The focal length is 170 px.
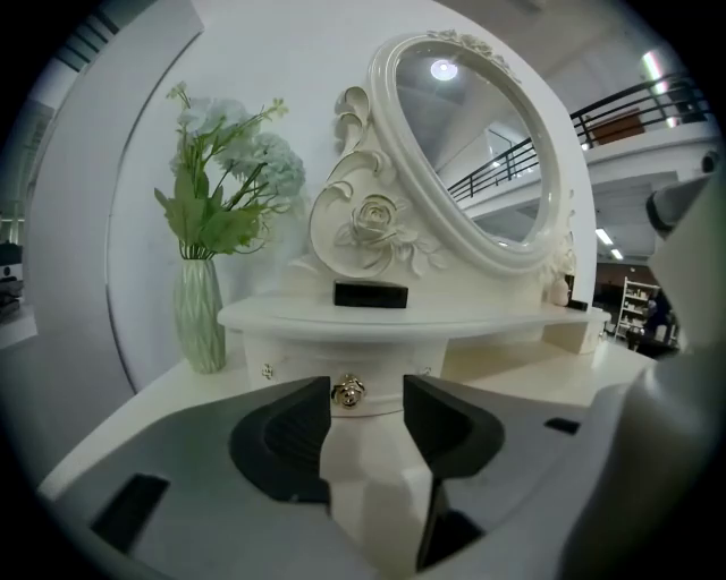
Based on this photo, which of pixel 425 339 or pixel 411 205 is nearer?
pixel 425 339

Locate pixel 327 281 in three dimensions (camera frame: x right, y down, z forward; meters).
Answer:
(-0.050, -0.014, 0.227)

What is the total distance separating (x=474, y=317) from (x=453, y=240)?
0.15m

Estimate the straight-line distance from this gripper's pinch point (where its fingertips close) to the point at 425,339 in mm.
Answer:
40

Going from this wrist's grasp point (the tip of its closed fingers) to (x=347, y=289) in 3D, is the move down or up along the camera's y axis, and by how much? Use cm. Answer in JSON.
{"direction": "up", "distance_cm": 5.5}

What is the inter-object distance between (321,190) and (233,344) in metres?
0.25

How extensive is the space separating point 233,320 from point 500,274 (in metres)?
0.37

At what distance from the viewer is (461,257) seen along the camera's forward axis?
0.25 meters

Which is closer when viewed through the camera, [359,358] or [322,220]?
[359,358]

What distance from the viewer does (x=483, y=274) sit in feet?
0.85

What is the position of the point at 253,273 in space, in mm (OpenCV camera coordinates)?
(-162, -26, 223)

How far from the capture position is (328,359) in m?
0.11

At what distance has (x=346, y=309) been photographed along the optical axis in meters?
0.13

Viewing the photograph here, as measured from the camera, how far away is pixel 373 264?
23.2 cm

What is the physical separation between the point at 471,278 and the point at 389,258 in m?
0.15

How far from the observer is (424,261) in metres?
0.24

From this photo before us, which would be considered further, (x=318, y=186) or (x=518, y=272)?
(x=518, y=272)

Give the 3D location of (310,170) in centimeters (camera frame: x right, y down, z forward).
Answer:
(-7.9, -17.7, 21.3)

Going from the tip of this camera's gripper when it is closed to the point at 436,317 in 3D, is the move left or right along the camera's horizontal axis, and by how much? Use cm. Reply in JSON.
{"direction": "right", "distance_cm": 4.8}

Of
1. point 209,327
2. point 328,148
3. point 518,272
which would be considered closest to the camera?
point 209,327

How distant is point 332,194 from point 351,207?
3.0 centimetres

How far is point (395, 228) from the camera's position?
222mm

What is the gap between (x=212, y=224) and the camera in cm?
12.6

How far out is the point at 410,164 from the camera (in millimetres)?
202

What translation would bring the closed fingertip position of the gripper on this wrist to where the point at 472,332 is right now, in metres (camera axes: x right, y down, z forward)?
(0.077, -0.021, 0.010)

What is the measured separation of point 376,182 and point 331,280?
0.15m

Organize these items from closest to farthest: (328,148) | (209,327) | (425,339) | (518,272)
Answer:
(425,339)
(209,327)
(328,148)
(518,272)
